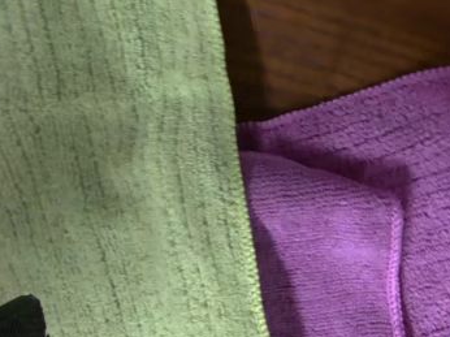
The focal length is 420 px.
[request] After a quarter turn to the left, which edge would the purple microfibre cloth located at [438, 197] be closer to, the top or bottom?
[reply] Top
[request] If you stood opposite the camera facing the lens, which side is the purple microfibre cloth located at [438, 197] on, left or right?
[reply] Left
